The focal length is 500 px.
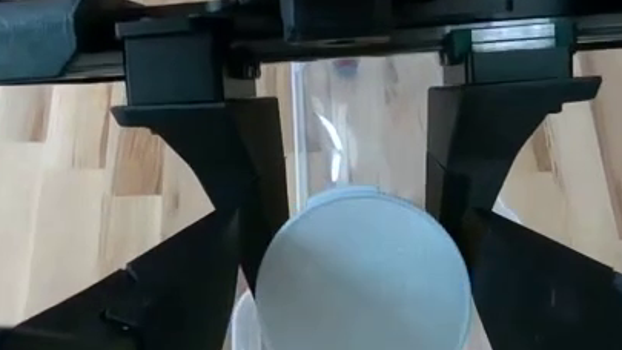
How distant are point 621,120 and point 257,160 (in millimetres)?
396

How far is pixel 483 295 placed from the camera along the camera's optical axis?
96 millimetres

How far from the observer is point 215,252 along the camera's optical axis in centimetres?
8.7

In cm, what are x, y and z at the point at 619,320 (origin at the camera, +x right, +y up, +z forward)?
(3.8, -1.8, 6.2)

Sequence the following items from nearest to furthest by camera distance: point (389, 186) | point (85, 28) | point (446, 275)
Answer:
1. point (446, 275)
2. point (85, 28)
3. point (389, 186)

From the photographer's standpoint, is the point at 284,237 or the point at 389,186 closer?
the point at 284,237

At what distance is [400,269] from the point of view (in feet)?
0.324

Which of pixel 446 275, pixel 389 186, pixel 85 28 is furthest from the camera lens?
pixel 389 186

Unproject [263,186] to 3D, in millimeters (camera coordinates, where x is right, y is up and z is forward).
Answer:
(-12, -3, 128)

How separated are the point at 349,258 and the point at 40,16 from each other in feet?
0.310

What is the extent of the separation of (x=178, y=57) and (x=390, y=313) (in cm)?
7.3

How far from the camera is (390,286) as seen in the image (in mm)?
99

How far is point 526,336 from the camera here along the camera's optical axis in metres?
0.082

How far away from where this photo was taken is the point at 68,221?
1.206ft

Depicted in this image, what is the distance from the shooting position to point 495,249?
89 millimetres

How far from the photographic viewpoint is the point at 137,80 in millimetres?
115

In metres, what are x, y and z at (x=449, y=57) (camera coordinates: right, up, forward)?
(0.034, 0.029, 0.122)

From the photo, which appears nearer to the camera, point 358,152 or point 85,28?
point 85,28

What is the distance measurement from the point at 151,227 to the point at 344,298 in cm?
29.8

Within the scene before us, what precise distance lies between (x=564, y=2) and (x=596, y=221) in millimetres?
321

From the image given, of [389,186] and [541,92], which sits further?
[389,186]

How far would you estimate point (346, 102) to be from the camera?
0.404m

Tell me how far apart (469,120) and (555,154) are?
32.3 centimetres
